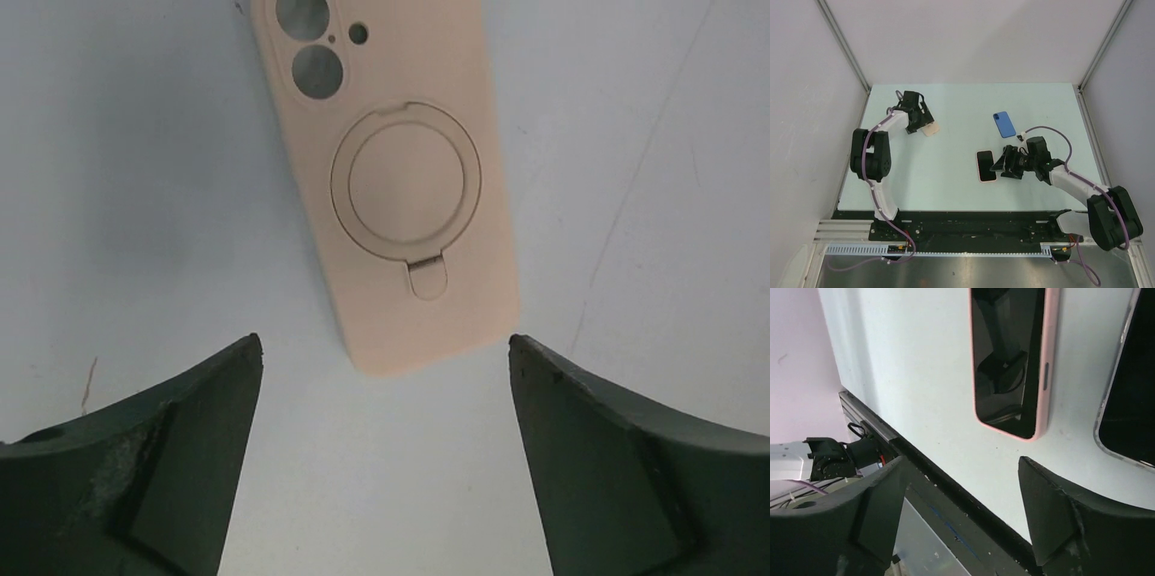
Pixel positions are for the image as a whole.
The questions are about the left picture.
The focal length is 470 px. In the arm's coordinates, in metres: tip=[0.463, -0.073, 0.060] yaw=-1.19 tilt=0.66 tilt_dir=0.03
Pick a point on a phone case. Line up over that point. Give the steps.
Phone case: at (403, 312)
Spot straight below the gripper: (358, 312)
Error right in the image ≈ 0.019 m
Error up in the image ≈ -0.001 m
Image right, in the arm's axes = (cos(yaw), sin(yaw)) = (cos(-1.19), sin(-1.19)) = (0.372, -0.928)
Image up, in the arm's axes = (-sin(yaw), cos(yaw)) = (0.928, 0.372)
Move = error right · image right + error up · image up = 0.019 · (0.372, -0.928) + (-0.001) · (0.928, 0.372) = (0.006, -0.018) m
New position = tip + move = (0.463, -0.073) + (0.006, -0.018) = (0.469, -0.091) m
Length of the move = √(0.006² + (-0.018)²) = 0.019 m
Lined up to begin with (within 0.02 m)? 0.019 < 0.02, so yes
